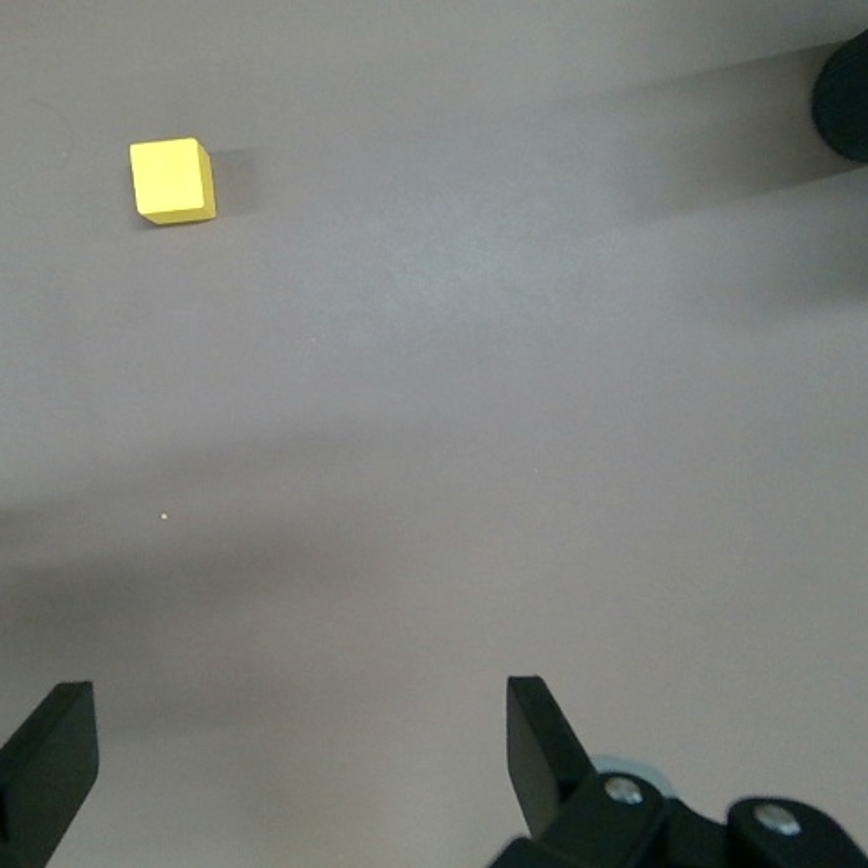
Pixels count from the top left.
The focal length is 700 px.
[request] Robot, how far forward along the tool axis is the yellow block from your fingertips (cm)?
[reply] 36.5 centimetres
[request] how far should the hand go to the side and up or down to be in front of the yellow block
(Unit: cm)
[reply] left 11.2 centimetres, then up 21.0 centimetres
